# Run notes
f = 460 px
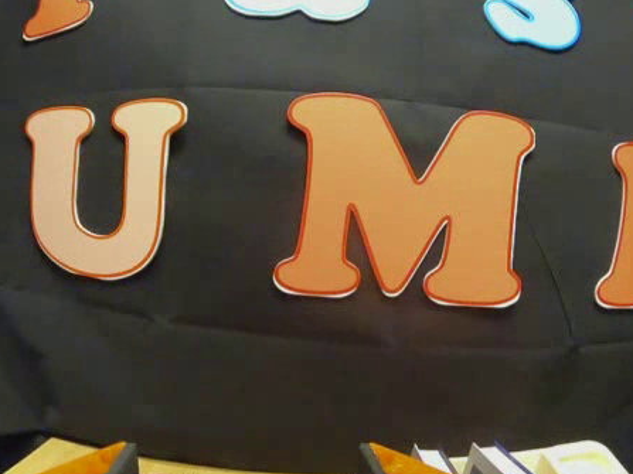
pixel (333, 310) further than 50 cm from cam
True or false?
true
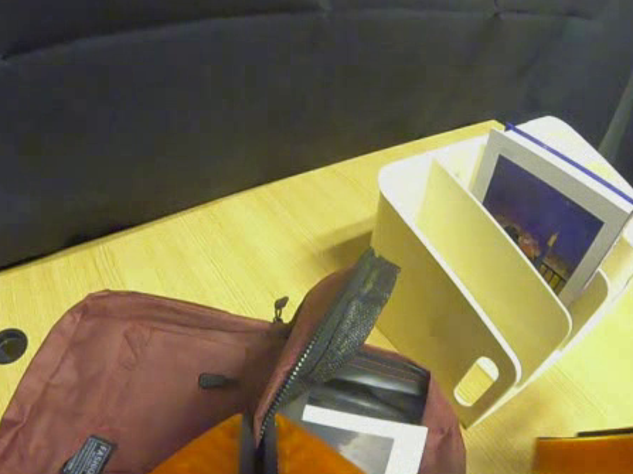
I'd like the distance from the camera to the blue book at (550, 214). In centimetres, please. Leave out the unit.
40.2
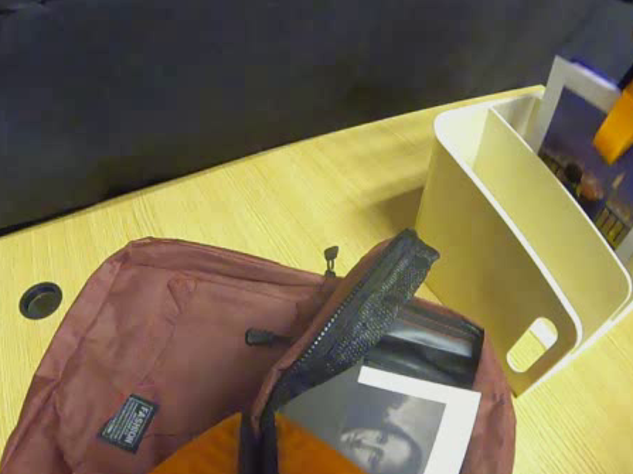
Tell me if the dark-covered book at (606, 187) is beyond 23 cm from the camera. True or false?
true
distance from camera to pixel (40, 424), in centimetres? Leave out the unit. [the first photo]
70.5
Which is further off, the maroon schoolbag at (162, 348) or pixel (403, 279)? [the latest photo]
maroon schoolbag at (162, 348)
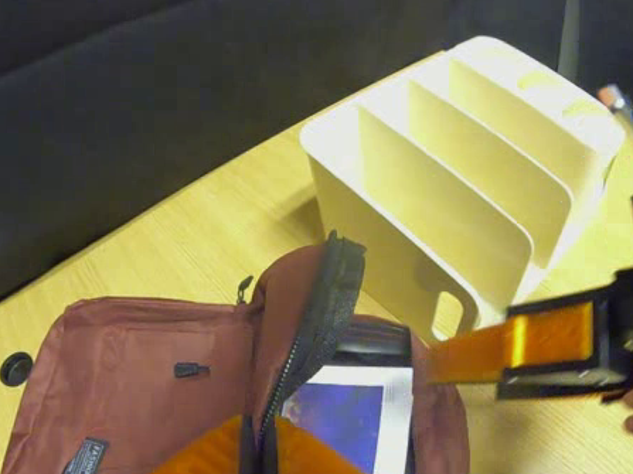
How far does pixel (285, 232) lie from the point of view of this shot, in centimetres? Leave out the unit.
61.3
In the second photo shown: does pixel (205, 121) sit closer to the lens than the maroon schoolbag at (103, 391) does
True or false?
false
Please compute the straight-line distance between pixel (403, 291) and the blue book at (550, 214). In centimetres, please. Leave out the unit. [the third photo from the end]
17.8
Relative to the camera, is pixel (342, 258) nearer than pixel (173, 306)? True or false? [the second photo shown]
false
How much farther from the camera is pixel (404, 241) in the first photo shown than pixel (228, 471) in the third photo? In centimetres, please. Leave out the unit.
56.0
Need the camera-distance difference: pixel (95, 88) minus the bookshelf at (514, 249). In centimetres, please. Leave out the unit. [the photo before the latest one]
6.5
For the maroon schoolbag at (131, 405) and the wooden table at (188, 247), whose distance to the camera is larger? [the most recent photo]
wooden table
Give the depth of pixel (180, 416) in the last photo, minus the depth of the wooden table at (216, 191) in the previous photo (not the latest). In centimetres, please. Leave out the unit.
-25.3
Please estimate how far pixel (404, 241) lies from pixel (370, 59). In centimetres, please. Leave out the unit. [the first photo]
32.5
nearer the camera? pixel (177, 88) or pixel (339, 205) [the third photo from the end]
pixel (177, 88)
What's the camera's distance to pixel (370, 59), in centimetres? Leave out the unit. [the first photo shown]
66.7
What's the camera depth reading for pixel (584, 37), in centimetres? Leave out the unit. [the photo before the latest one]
74.1
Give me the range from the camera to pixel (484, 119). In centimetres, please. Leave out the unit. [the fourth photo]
54.1
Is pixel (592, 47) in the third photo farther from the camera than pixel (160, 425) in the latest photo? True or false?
true
